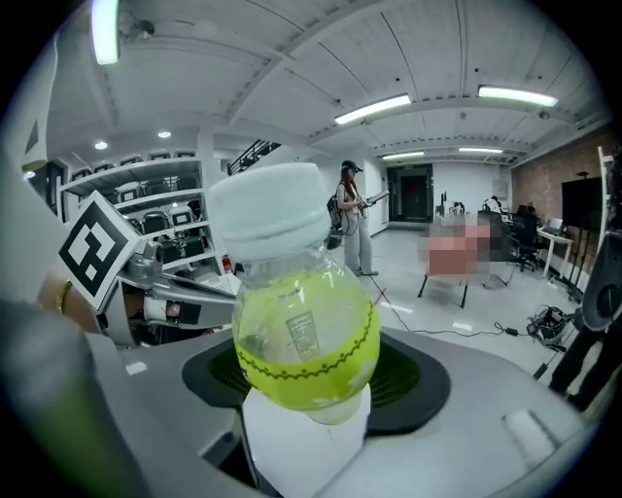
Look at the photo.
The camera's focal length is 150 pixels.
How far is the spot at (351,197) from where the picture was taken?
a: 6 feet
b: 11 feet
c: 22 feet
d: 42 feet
a
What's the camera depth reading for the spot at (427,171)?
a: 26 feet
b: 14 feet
b
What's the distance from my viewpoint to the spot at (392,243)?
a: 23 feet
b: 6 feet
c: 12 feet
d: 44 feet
c
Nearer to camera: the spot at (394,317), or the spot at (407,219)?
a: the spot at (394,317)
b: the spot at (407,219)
a
